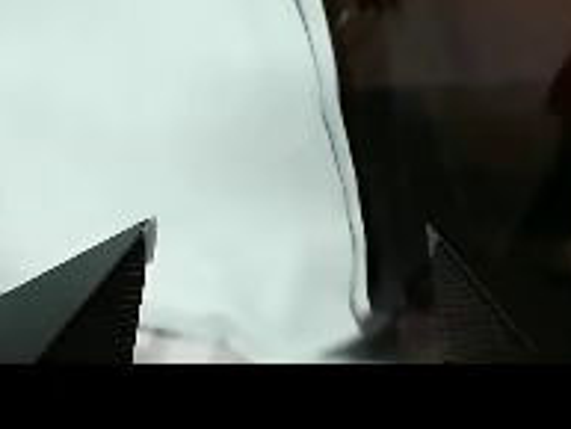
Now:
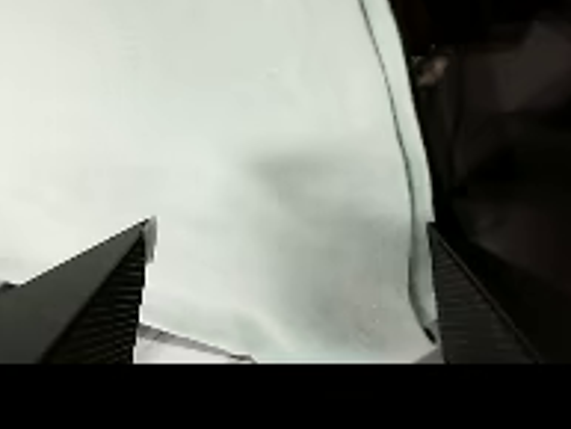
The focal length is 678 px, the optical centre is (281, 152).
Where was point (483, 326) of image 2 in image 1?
on the gripper
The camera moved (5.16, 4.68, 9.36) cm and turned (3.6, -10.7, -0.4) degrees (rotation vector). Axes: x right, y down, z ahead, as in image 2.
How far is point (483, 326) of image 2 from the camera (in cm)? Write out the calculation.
Same point in image 1: it moves with the camera, so can't triangulate
Depth by eye ~ 15.2 cm
